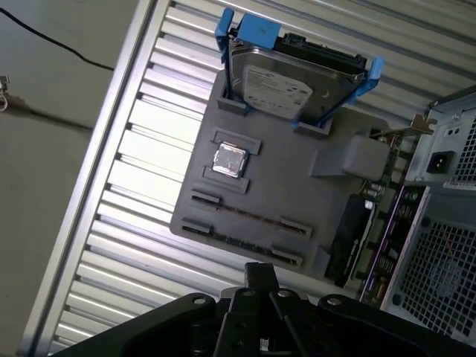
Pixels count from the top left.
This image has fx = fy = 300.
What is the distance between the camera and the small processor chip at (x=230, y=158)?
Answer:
Depth: 13 in.
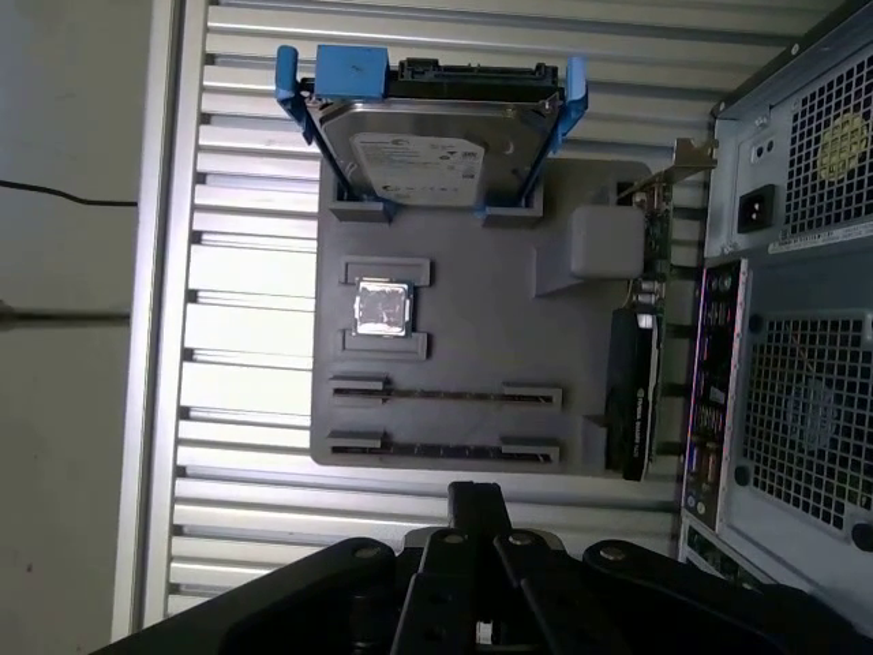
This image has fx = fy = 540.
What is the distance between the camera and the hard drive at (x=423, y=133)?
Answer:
Depth: 9 in.
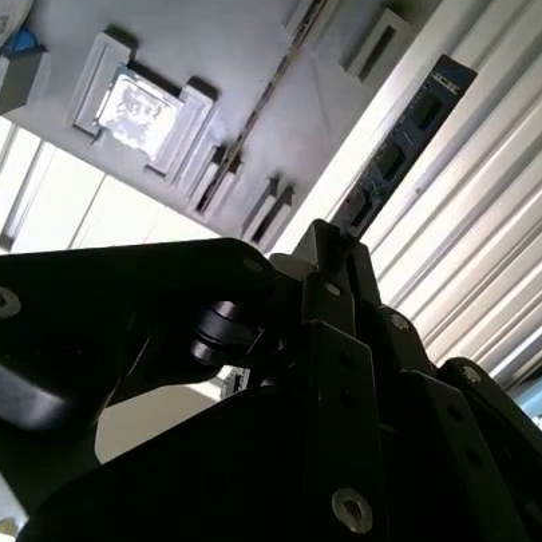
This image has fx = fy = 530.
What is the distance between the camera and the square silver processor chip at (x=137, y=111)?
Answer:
Depth: 11 in.
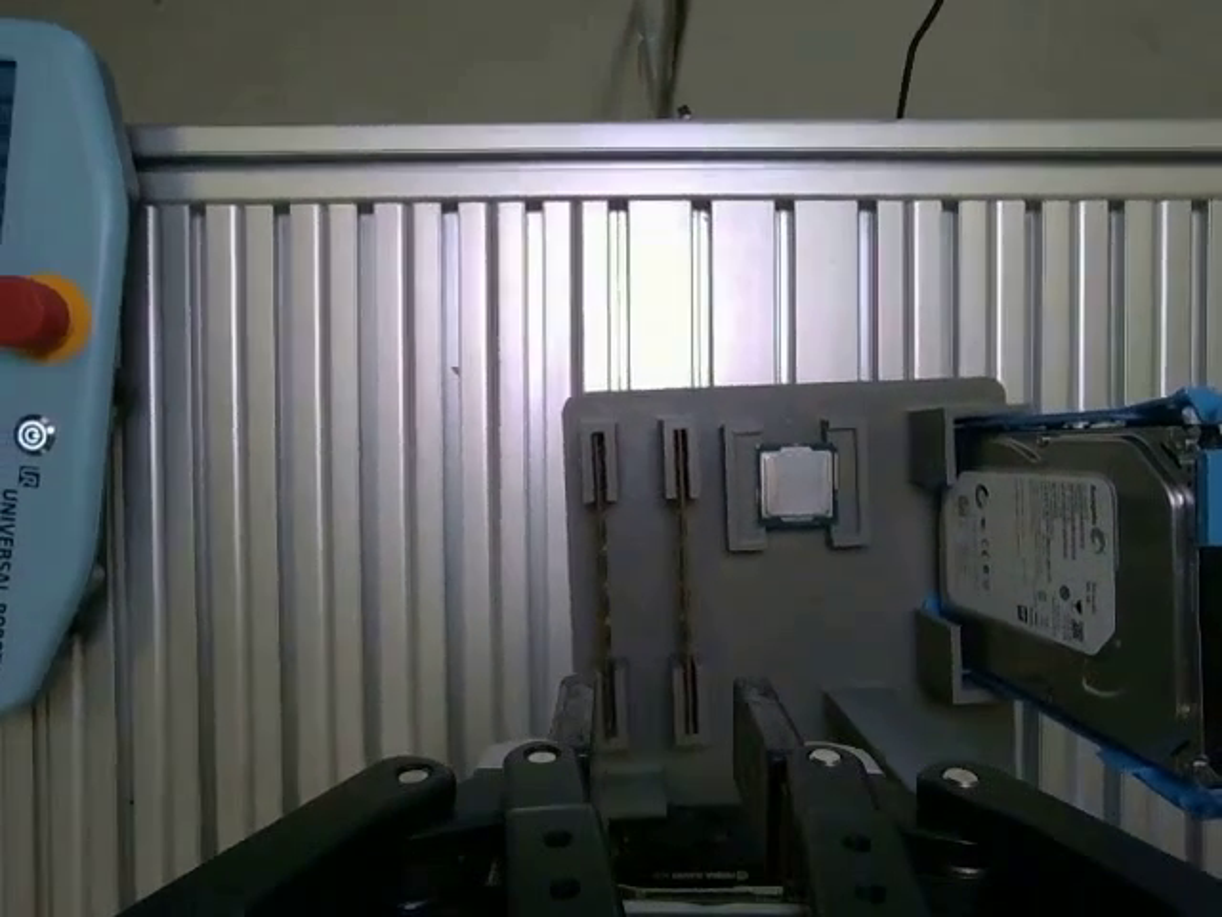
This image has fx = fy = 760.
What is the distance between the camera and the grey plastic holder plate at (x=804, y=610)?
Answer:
Depth: 14 in.
